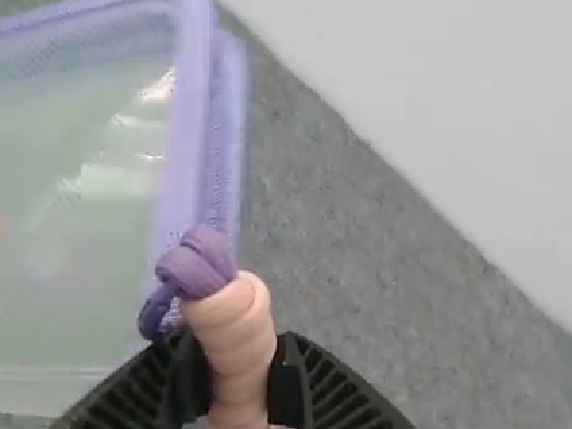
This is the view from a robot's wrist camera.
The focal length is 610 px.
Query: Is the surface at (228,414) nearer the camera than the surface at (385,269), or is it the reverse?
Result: The surface at (228,414)
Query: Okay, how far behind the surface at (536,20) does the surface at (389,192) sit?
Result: Around 7.2 centimeters
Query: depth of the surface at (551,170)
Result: Around 48.5 centimeters
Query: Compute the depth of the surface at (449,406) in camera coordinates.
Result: Around 43.7 centimeters
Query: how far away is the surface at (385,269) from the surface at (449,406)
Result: Around 10.7 centimeters
